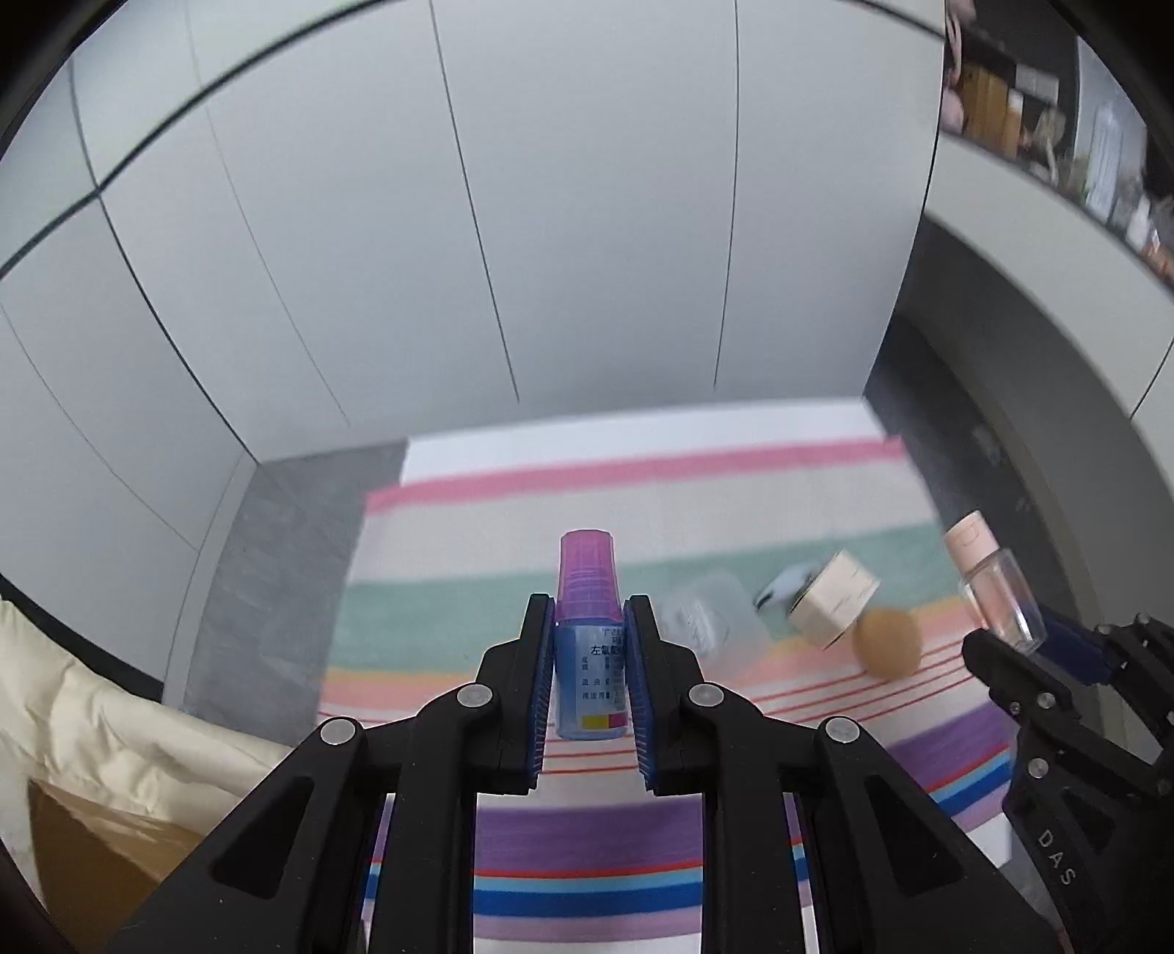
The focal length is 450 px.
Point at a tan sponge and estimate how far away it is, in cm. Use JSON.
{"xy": [890, 643], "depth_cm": 29.5}
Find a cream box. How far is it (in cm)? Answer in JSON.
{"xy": [833, 599], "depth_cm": 28.6}
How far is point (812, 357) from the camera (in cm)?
95.3
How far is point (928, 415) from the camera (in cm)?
105.3
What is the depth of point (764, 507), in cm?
39.8
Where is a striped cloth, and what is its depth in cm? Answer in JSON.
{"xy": [661, 507], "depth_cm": 40.8}
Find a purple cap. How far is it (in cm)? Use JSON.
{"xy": [590, 577], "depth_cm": 12.3}
